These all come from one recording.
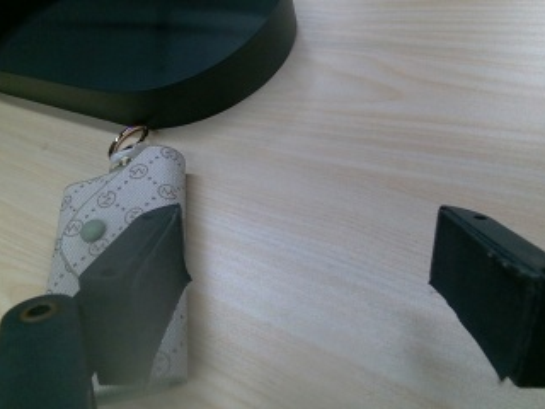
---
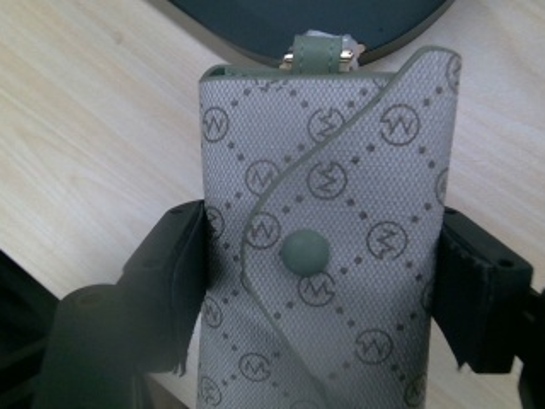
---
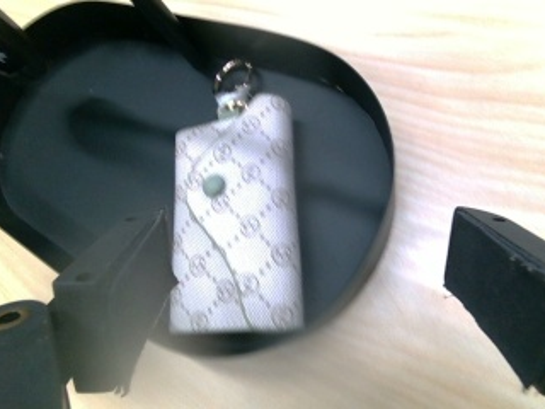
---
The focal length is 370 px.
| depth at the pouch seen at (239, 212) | 15.7 cm |
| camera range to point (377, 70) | 18.9 cm |
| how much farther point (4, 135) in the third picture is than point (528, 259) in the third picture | 20.3 cm |
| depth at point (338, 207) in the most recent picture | 17.0 cm |
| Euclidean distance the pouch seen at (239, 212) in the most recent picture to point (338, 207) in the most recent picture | 4.6 cm |
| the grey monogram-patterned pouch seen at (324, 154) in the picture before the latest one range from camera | 7.3 cm |
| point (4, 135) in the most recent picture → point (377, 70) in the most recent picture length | 26.8 cm |
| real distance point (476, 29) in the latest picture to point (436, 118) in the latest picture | 5.0 cm |
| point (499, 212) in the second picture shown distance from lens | 16.9 cm |
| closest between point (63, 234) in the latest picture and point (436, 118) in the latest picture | point (436, 118) in the latest picture |
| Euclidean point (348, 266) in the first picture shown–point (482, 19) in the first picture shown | 16.5 cm |
